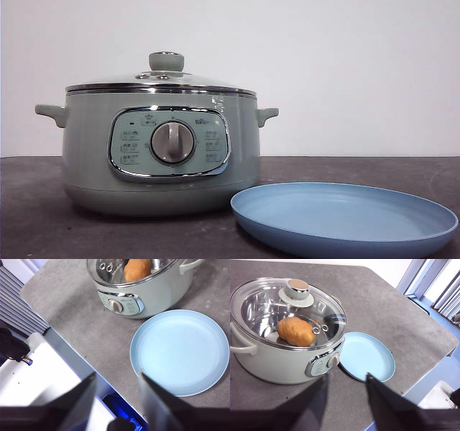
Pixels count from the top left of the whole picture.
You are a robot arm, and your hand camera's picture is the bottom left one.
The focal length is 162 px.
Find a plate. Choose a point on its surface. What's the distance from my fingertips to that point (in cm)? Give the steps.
Where the fingertips would meet: at (117, 375), depth ≈ 13.4 cm
Plate: at (179, 350), depth ≈ 36.4 cm
Forward = object depth - fingertip depth = 36.4 - 13.4 = 23.0 cm
Right of the fingertips ≈ 13.9 cm
Down from the fingertips ≈ -1.2 cm
Total distance = √(forward² + right² + down²) = √(23.0² + 13.9² + (-1.2)²) = 26.9 cm
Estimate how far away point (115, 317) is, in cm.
48.0
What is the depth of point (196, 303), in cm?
40.2
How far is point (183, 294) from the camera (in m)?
0.389
